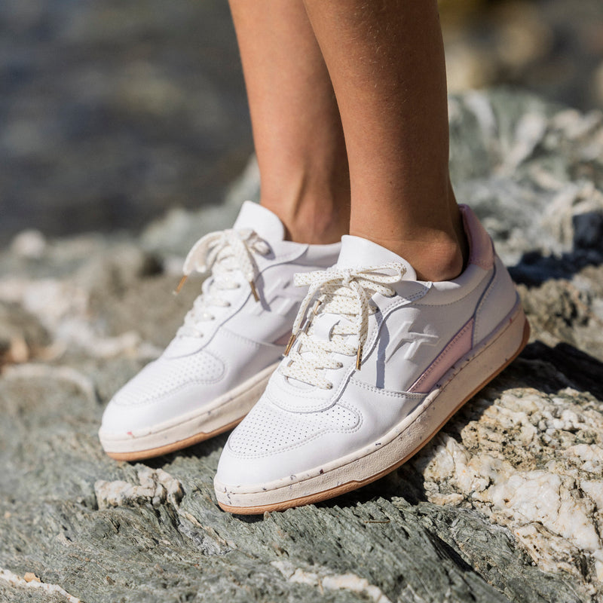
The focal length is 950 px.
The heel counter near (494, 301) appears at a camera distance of 0.678 metres.
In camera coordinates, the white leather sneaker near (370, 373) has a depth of 0.627 metres.
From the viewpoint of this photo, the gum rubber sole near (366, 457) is 0.619 metres away.
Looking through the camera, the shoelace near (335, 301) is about 0.639 metres away.
